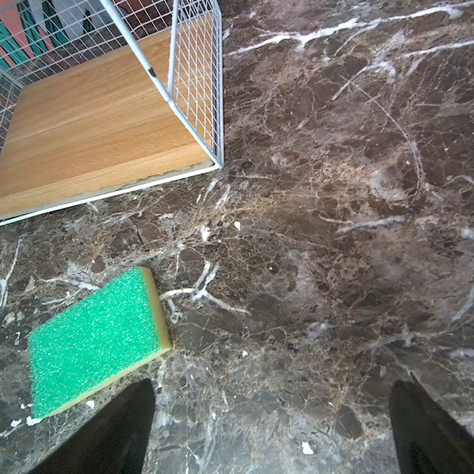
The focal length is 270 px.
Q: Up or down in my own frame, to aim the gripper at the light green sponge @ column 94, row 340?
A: down
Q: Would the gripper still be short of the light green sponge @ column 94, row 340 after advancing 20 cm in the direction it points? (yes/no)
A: no
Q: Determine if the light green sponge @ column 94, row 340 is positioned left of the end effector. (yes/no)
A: yes
